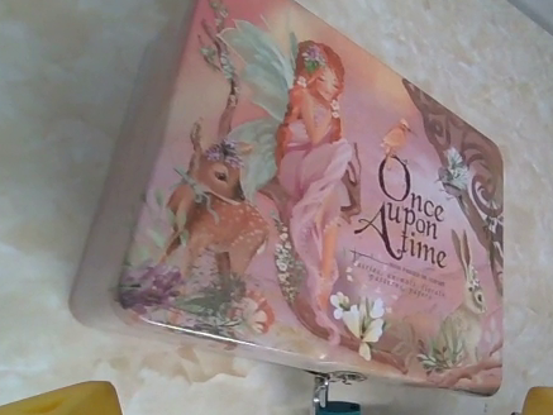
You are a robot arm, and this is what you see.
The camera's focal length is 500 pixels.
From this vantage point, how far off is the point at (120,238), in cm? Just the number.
19.7
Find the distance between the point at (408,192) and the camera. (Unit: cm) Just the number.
28.6
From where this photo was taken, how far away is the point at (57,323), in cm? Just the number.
24.6
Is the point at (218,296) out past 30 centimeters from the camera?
nope
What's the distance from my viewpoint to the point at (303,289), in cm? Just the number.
22.9
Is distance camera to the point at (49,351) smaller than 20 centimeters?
nope
